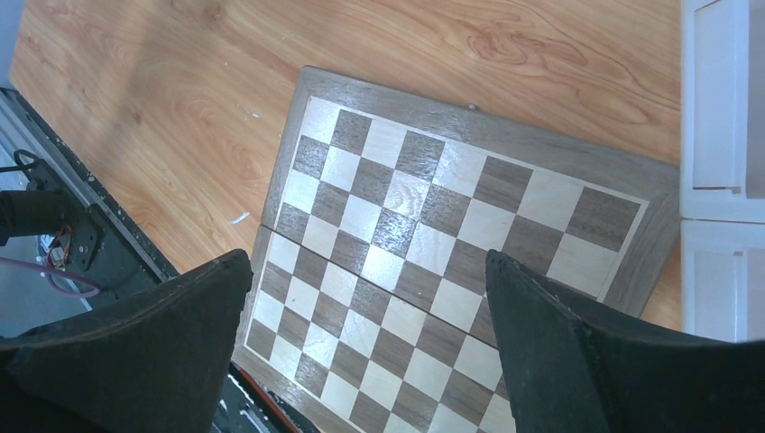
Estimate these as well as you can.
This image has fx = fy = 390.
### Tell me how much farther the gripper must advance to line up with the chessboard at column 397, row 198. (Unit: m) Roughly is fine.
0.11

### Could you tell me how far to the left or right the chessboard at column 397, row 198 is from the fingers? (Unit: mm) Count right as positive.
+19

